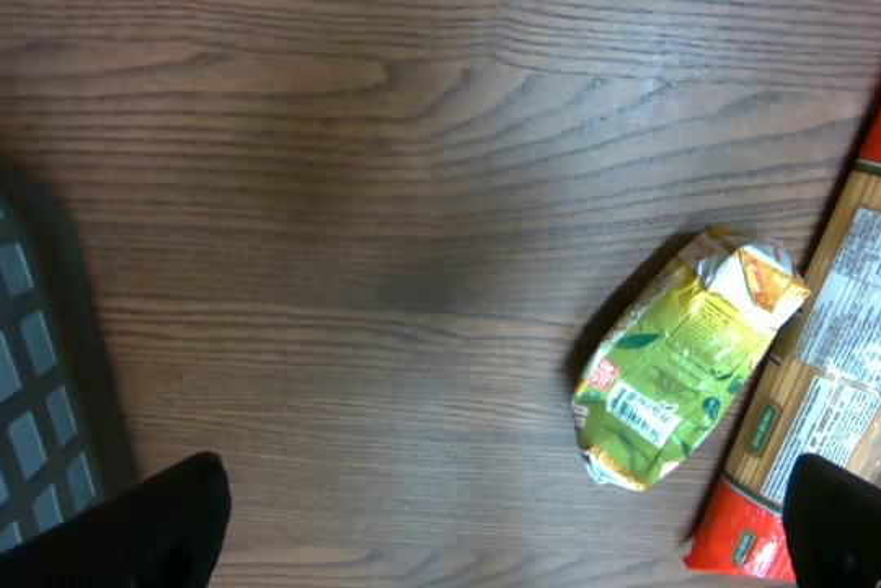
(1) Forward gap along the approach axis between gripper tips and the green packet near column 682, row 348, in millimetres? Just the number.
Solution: 138
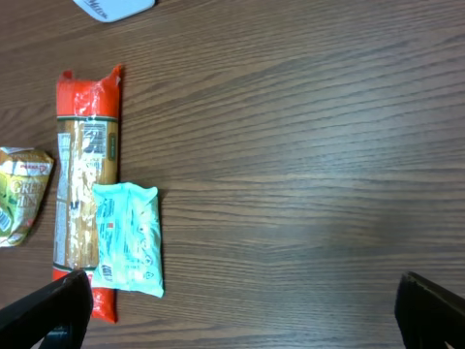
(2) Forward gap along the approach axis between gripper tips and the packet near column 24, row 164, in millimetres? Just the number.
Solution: 291
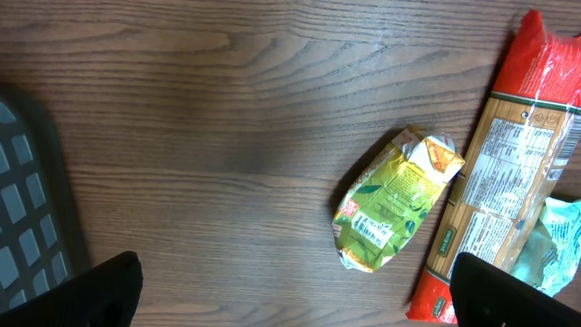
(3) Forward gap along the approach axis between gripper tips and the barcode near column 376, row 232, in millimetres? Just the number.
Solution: 138
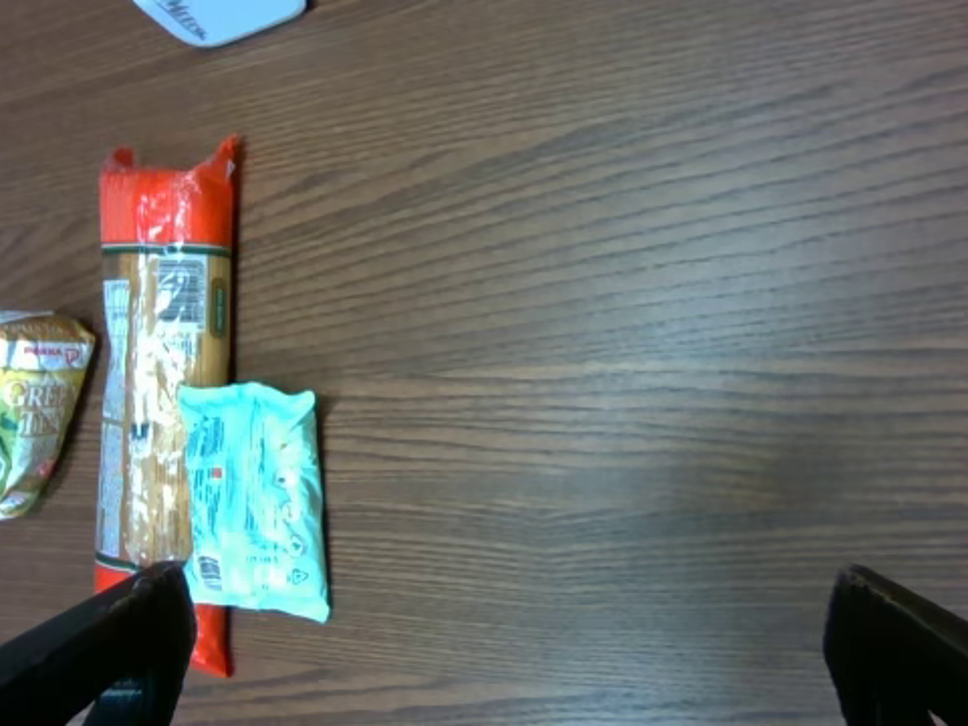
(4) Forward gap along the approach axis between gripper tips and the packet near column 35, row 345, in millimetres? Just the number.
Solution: 285
